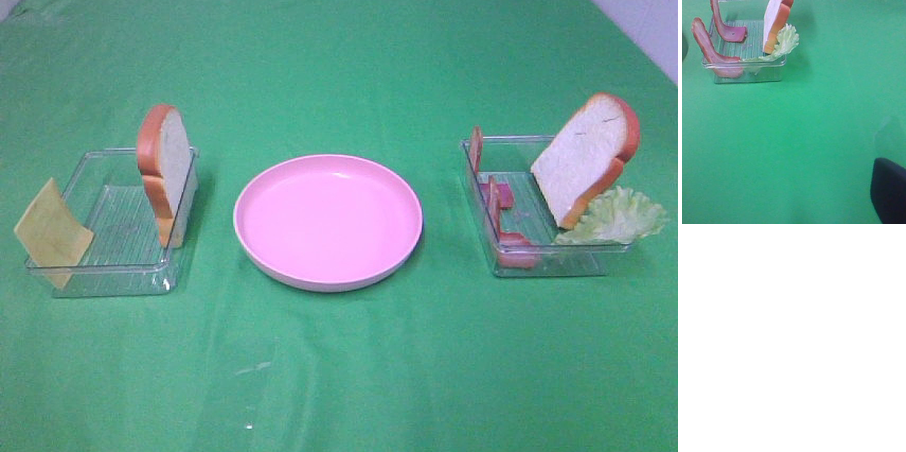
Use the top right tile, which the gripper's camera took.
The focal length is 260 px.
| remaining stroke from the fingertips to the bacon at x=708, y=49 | 331 mm |
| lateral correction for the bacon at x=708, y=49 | left |
